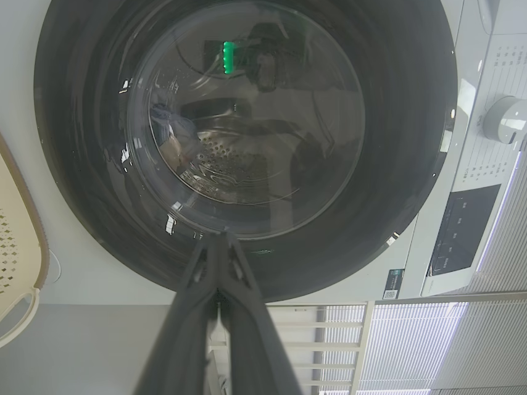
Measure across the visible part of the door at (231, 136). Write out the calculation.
Physical size ≈ 47.1 cm
Endpoints: (39, 136), (441, 136)
Size in pixels = 441 - 39 = 402 px
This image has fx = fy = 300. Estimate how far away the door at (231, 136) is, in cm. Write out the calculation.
Distance = focal length · physical size / size in pixels = 300 · 47.1 / 402 = 35.1 cm
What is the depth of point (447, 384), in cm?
87.8
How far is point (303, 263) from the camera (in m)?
0.432
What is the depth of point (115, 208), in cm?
41.4
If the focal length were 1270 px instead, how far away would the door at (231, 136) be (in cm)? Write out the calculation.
Distance = focal length · physical size / size in pixels = 1270 · 47.1 / 402 = 148.8 cm
